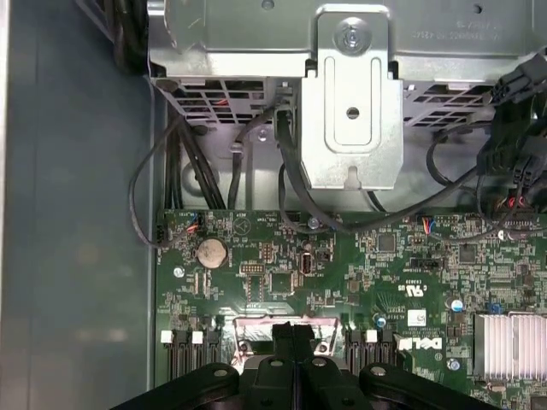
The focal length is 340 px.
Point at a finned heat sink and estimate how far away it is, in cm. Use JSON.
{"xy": [513, 342], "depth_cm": 23.2}
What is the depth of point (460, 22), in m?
0.16
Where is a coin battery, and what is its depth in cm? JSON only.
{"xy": [211, 251], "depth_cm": 23.6}
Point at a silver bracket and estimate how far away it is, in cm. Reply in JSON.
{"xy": [352, 112], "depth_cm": 16.3}
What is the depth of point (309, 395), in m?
0.10
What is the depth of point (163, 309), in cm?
24.1
